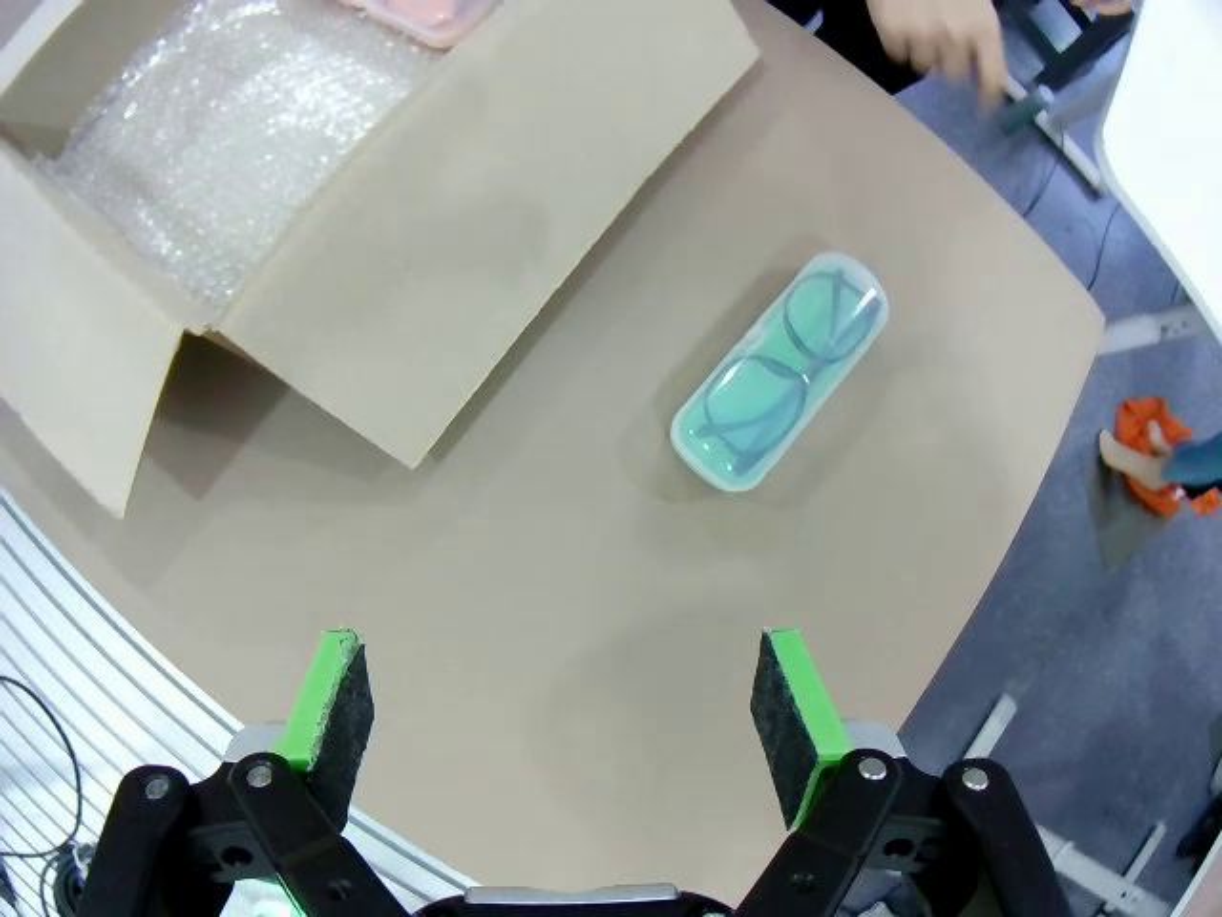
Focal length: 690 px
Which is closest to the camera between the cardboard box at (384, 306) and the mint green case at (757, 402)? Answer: Looks like the cardboard box.
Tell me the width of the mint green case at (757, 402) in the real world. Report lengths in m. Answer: Probably around 0.059 m.
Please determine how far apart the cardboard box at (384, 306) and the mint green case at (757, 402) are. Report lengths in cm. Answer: That's roughly 20.4 cm.
